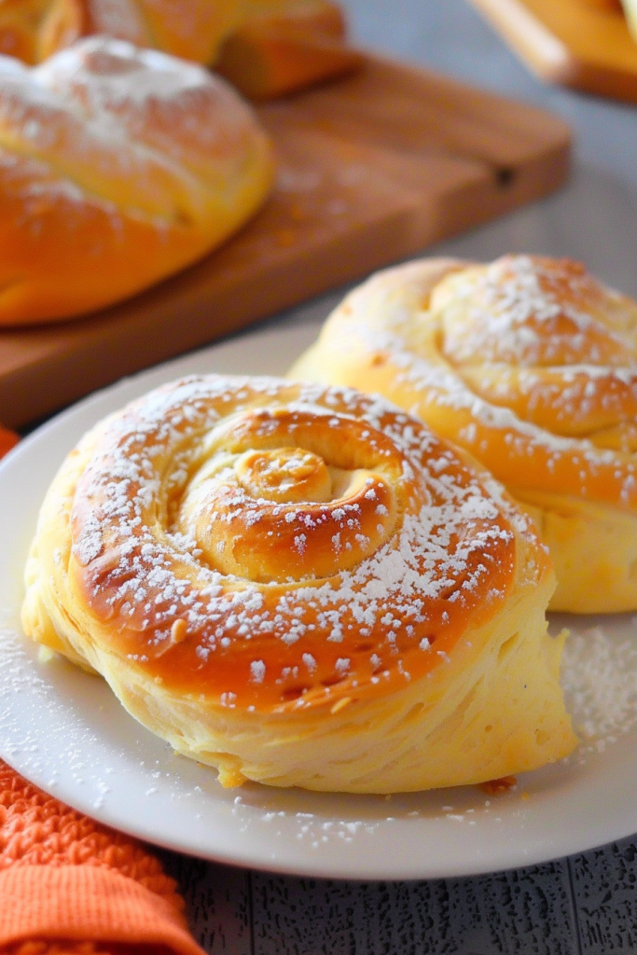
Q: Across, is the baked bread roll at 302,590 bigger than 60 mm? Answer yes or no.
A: yes
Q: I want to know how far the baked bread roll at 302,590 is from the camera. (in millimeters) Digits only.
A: 297
